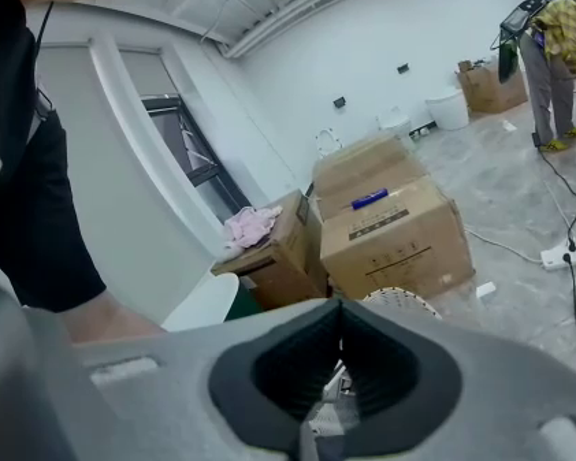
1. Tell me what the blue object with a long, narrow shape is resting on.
It is resting on top of a brown box.
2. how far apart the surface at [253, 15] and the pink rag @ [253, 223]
3.23 metres
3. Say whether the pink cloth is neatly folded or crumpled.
The pink cloth is crumpled.
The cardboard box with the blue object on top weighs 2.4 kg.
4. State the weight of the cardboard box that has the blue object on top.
2.4 kg
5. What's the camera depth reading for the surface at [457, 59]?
1.76 metres
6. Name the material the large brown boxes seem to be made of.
They seem to be made of cardboard.
